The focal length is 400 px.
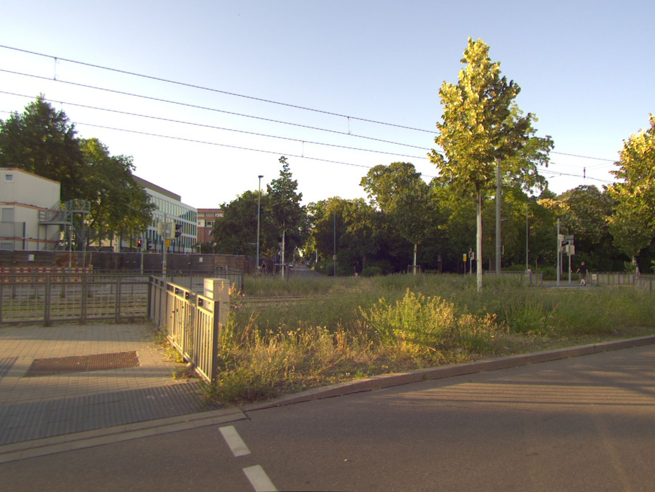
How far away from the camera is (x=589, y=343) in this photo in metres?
6.87

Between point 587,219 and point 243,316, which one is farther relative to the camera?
point 587,219

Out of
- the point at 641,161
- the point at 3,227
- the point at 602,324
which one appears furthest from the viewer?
the point at 3,227

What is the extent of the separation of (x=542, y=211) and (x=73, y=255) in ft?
176

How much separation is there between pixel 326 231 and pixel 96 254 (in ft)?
137

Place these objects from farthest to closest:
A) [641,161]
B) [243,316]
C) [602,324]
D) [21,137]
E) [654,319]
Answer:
[21,137] > [641,161] > [654,319] > [602,324] > [243,316]

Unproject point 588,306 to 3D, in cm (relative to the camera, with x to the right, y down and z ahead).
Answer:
(504, 112, 809)

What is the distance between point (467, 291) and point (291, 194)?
13.1 metres

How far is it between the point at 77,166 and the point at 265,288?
43.7 m

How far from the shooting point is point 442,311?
19.0 ft

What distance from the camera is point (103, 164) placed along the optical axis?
55.7m

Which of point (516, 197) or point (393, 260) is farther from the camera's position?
point (393, 260)

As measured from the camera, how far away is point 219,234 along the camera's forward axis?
43.5 meters

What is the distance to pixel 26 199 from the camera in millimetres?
33922

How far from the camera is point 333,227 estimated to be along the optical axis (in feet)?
190

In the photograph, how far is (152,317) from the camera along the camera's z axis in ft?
24.8

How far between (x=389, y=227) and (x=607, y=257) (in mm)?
33094

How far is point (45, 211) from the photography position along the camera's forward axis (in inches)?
1435

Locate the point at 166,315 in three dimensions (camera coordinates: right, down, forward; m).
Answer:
(-2.61, 1.07, 6.36)

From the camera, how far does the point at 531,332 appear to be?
736 cm

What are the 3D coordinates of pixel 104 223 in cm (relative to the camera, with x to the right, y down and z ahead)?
(-3610, -351, 6339)

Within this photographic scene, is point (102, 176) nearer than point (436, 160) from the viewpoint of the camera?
No

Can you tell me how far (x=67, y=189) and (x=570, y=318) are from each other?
53.6 meters
